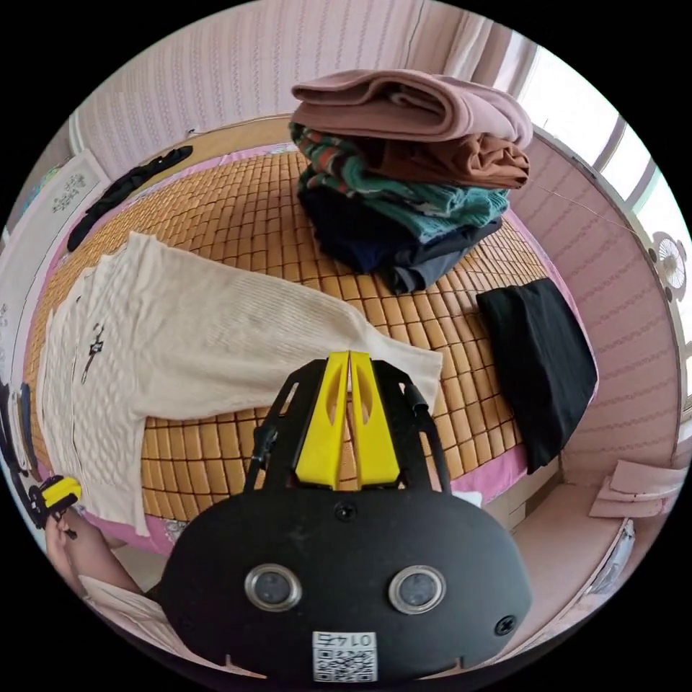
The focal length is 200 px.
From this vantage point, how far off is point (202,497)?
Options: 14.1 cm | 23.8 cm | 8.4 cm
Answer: 14.1 cm
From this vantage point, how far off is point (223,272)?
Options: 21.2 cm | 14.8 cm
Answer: 21.2 cm
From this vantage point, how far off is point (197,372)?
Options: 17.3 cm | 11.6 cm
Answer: 17.3 cm
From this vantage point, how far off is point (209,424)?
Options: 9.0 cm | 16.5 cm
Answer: 16.5 cm
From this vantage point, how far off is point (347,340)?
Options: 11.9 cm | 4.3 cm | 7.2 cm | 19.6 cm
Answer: 19.6 cm
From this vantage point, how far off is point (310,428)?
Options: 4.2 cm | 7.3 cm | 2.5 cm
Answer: 7.3 cm
